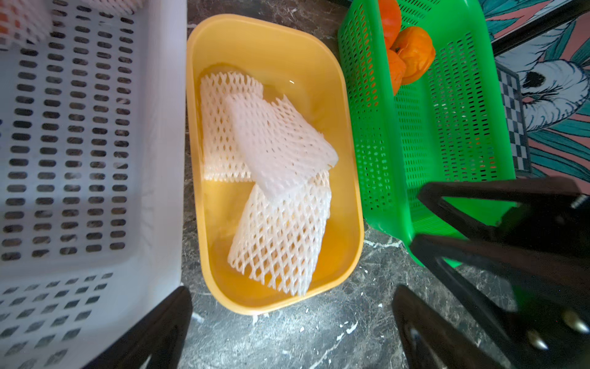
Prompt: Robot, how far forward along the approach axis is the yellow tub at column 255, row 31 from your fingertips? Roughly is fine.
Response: 18 cm.

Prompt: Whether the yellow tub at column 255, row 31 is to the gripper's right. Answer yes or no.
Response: No.

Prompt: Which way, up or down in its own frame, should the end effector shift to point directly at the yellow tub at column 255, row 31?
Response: Up.

